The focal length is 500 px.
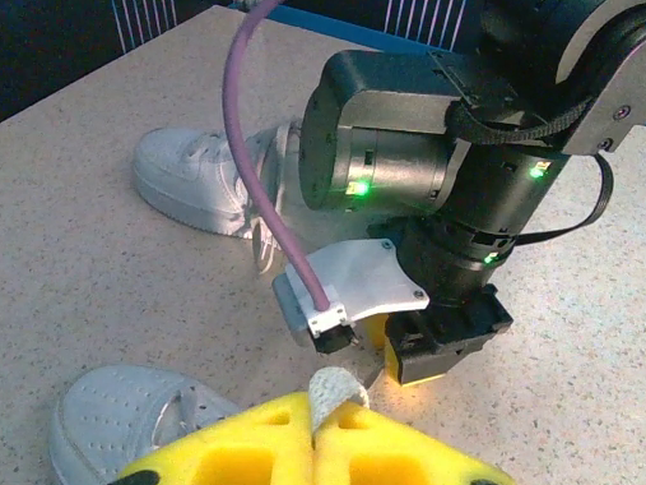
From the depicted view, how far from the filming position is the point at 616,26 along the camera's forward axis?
0.579 ft

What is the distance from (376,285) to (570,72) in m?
0.14

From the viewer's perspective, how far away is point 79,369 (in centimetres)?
34.7

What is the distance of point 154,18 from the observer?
704 mm

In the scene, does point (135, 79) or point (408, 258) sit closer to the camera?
point (408, 258)

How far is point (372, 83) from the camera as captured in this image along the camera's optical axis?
195mm

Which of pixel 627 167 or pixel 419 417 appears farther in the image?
pixel 627 167

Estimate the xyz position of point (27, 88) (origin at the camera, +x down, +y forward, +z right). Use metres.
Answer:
(-0.179, 0.565, -0.345)

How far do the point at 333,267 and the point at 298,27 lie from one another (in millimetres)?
608

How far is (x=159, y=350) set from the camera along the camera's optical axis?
0.36 meters

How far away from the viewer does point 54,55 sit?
579 mm

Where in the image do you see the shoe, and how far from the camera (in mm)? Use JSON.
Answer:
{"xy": [117, 430], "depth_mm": 263}

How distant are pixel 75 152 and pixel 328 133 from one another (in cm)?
40.7

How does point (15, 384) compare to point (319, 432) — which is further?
point (15, 384)

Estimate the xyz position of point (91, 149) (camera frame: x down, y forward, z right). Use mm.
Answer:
(-99, 522, -249)

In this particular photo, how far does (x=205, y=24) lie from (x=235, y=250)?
0.48 metres

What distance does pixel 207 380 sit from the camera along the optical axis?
0.35 metres

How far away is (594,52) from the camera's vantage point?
0.599ft
